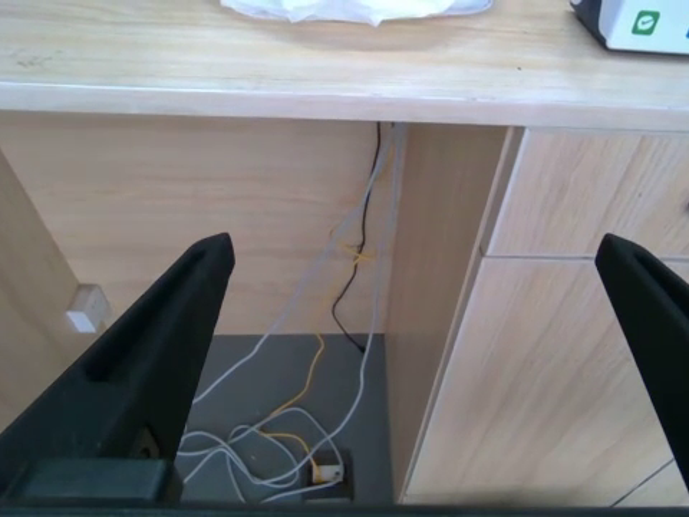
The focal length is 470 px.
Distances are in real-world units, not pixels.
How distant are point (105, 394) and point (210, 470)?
3.610ft

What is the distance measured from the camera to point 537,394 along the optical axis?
22.67 inches

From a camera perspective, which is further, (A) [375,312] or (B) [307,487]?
(A) [375,312]

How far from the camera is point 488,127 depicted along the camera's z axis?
0.38 meters

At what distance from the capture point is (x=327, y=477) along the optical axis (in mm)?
1027

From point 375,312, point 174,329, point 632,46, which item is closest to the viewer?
point 174,329

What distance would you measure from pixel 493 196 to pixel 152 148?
691mm

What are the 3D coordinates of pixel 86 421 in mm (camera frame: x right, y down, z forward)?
(-39, 25, 74)

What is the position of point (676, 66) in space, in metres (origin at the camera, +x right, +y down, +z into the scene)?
(0.259, -0.151, 0.348)

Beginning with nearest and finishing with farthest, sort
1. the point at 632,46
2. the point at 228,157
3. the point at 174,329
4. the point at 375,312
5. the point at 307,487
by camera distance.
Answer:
the point at 174,329 → the point at 632,46 → the point at 228,157 → the point at 307,487 → the point at 375,312

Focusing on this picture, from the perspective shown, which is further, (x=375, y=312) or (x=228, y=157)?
(x=375, y=312)

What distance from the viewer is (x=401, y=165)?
861 millimetres

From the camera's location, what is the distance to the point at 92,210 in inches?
38.51

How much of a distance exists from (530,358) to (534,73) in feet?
1.05

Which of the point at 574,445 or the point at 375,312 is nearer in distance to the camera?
the point at 574,445

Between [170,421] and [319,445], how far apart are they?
1.06 metres

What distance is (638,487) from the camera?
814mm

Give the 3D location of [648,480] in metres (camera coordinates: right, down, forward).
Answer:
(0.545, 0.401, 0.793)

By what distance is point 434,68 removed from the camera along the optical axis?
34.0 centimetres

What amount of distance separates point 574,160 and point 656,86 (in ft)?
0.25

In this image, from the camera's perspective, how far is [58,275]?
1.04 m

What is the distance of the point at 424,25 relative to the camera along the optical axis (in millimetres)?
384

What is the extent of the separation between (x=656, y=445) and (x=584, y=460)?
0.363ft
